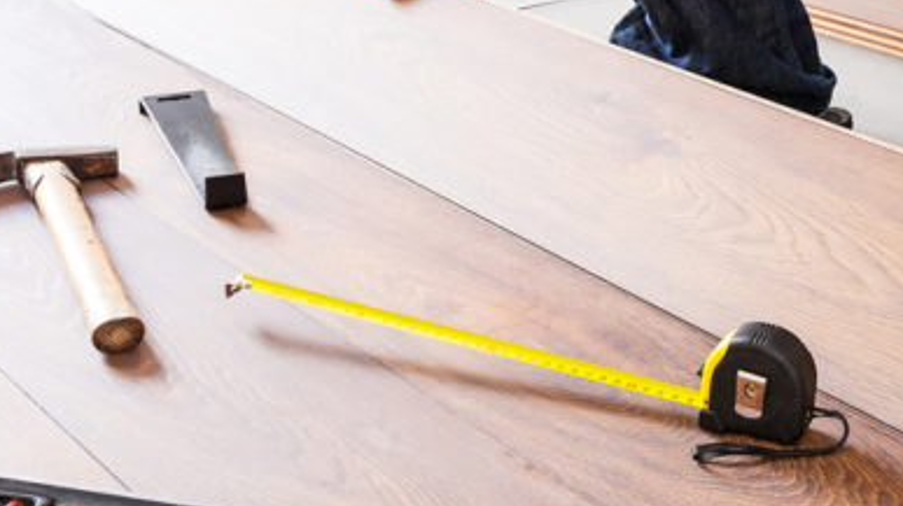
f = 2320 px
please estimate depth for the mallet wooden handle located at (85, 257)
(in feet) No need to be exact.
Relative to the camera, the mallet wooden handle located at (85, 257) sits at a depth of 6 ft.

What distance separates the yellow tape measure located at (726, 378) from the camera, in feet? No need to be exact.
The yellow tape measure located at (726, 378) appears at a camera distance of 5 ft.

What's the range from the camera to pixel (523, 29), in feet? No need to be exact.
Pixel (523, 29) has a depth from the camera of 6 ft.

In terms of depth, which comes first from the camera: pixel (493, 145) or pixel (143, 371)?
Between pixel (143, 371) and pixel (493, 145), the nearer to the camera turns out to be pixel (143, 371).

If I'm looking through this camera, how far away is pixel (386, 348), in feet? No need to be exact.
The picture puts pixel (386, 348) at a depth of 5 ft.

